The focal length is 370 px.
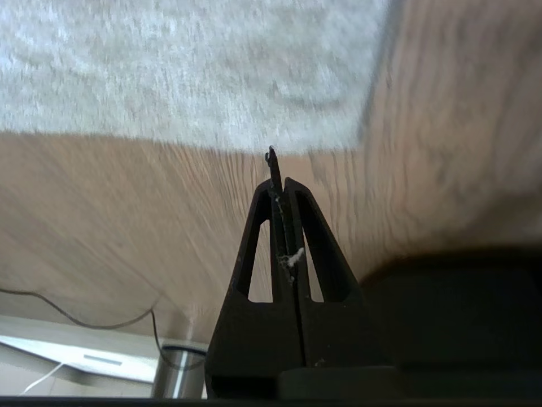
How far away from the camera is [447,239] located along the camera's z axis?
1.569ft

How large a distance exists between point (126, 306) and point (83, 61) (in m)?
0.81

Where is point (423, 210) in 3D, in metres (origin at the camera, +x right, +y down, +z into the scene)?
(0.177, 0.009, 0.433)

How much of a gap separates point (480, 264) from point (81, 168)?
1.691ft

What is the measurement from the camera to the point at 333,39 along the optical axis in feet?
0.81

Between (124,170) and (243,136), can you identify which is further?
(124,170)

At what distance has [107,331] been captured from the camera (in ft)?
4.07

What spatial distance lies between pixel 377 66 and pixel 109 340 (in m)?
1.39

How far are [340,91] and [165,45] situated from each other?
0.14 meters

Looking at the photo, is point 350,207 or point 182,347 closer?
point 350,207

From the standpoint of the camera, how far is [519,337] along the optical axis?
0.37 meters

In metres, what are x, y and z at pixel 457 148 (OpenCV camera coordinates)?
(0.170, -0.050, 0.343)

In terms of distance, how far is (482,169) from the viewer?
1.190 ft

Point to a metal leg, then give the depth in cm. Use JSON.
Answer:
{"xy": [176, 378], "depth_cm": 115.4}

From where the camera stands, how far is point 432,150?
13.72 inches

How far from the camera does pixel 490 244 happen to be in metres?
0.47

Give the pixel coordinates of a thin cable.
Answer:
(30, 294)

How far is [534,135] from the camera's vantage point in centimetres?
32.0

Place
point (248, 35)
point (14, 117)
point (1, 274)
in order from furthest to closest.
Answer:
point (1, 274), point (14, 117), point (248, 35)
